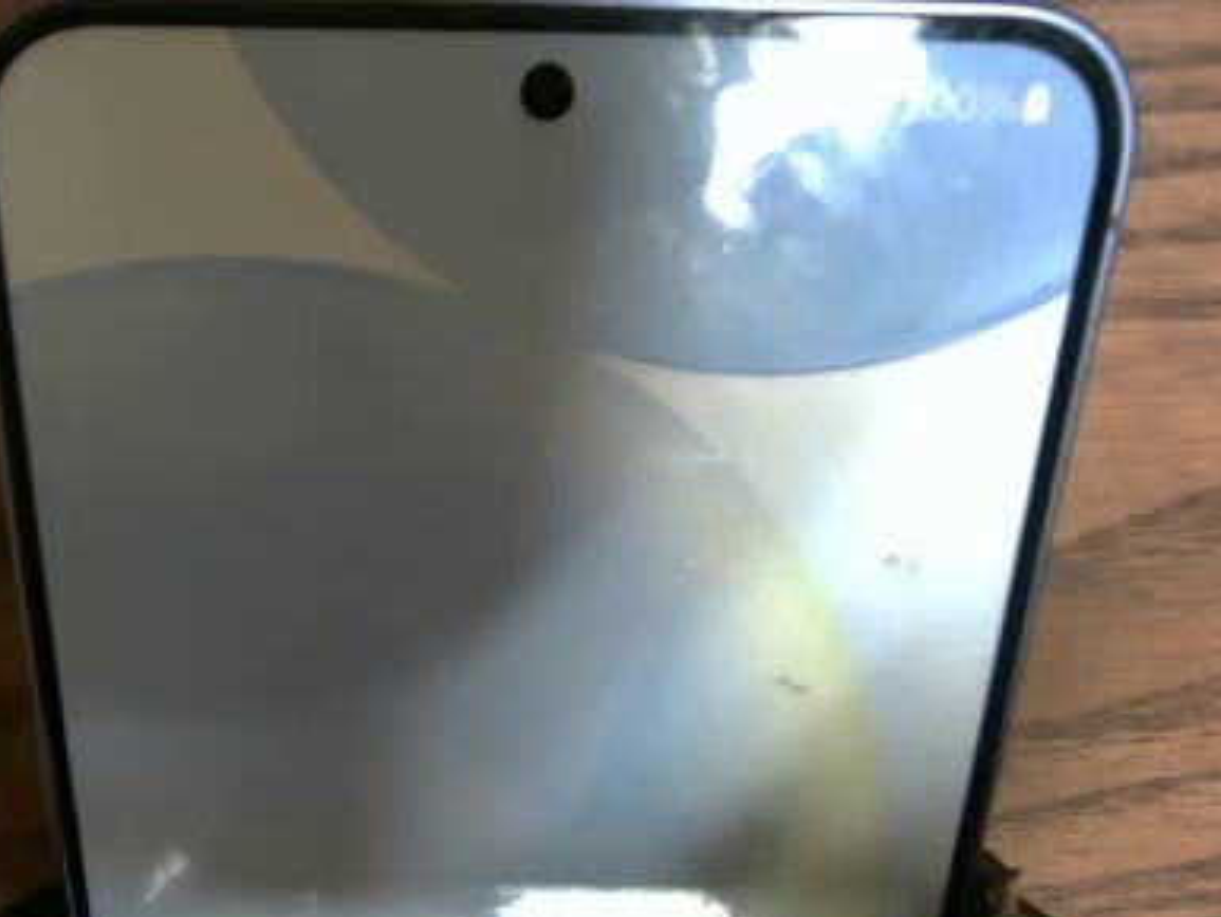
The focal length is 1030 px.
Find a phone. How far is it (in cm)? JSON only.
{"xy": [543, 318], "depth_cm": 6.7}
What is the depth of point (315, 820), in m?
0.082
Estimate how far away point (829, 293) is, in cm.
6.6
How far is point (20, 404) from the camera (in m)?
0.069
